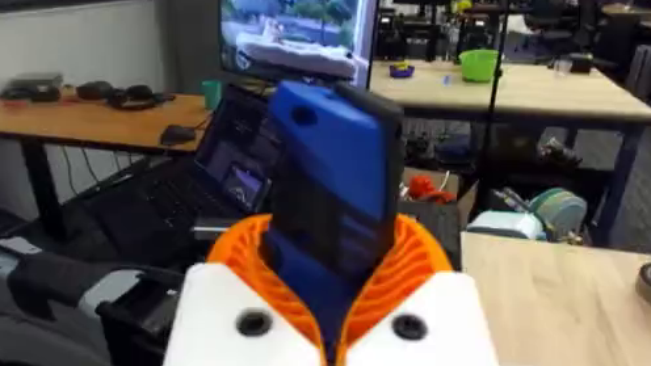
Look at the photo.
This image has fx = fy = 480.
Query: Need the farther of pixel [215, 148] and pixel [67, 201] from the camera.
Result: pixel [67, 201]
Query: Need the farther of pixel [597, 12] and pixel [645, 219] from the camera.
Result: pixel [597, 12]
Query: Need the farther of pixel [74, 223] and pixel [150, 242] from the camera.
Result: pixel [74, 223]
